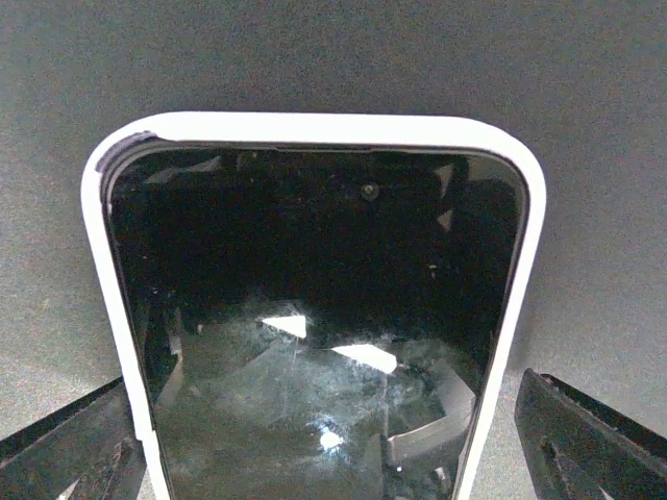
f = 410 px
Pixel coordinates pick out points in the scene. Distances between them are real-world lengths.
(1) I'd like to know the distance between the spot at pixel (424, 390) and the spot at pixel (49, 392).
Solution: Looks like 8.6cm.
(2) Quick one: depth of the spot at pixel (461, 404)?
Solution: It's roughly 9.4cm from the lens.
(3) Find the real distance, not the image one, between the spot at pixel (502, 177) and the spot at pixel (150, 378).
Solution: Looks like 7.9cm.
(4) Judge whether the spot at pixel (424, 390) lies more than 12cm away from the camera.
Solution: no
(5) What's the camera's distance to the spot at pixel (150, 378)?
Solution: I'd estimate 8.2cm.
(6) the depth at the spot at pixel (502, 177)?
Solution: Its depth is about 7.6cm.
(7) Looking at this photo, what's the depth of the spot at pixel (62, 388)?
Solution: Estimated at 9.4cm.
